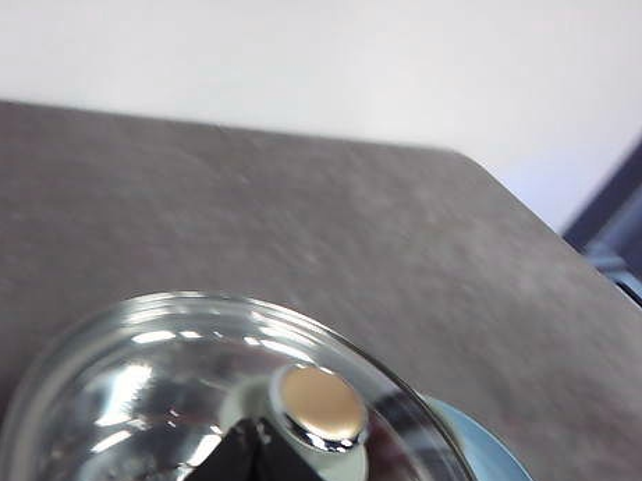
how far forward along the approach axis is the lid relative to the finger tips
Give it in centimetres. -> The approach-axis offset between the TCP and the lid is 19.7 centimeters.
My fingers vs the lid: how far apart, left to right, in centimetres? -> Lining my fingers up with the lid takes a sideways move of 6.9 centimeters to the left.
